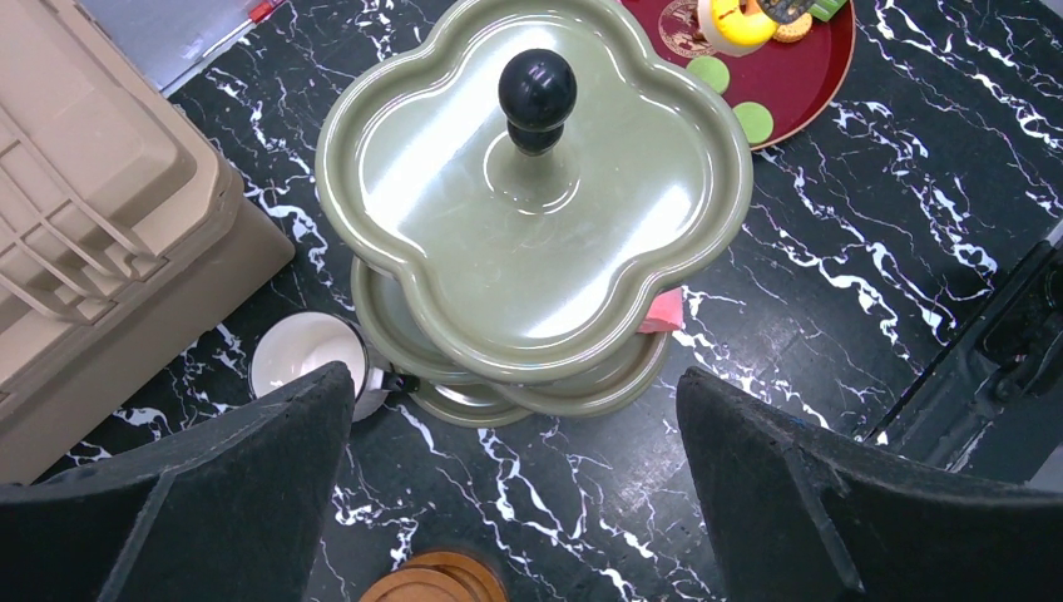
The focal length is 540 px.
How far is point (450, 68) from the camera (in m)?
0.273
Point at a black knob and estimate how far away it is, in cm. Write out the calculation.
Pixel: (537, 82)
Edge pixels: (500, 102), (574, 102)
Size in the image = 574 - 500 = 74 px
Physical size ≈ 2.7 cm
Distance from the camera = focal length × physical size / size in the image = 540 × 2.7 / 74 = 19.7 cm
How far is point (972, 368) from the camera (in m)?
0.492
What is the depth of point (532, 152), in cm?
22.9
